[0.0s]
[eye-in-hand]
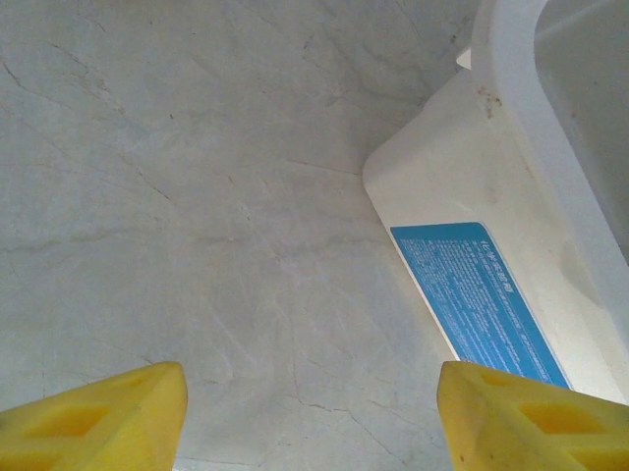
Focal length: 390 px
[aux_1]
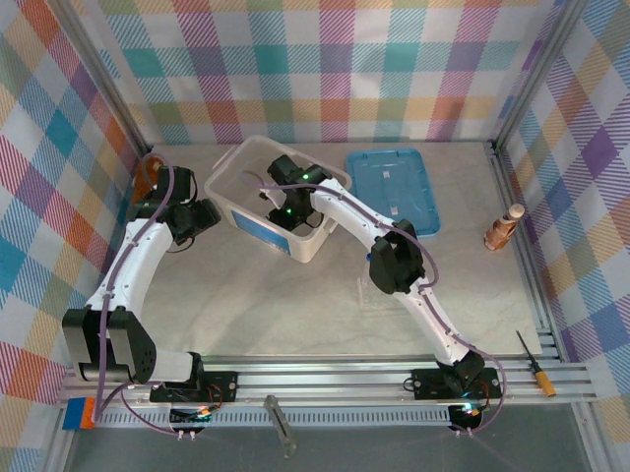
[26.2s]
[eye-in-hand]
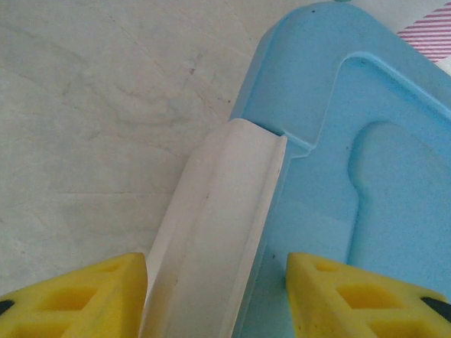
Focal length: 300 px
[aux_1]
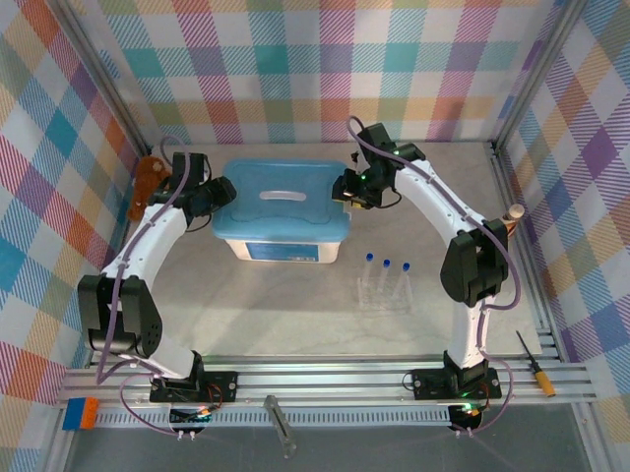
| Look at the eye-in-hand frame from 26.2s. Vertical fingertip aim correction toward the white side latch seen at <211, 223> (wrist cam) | up |
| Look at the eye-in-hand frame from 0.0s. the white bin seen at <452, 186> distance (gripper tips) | 10.3 cm |
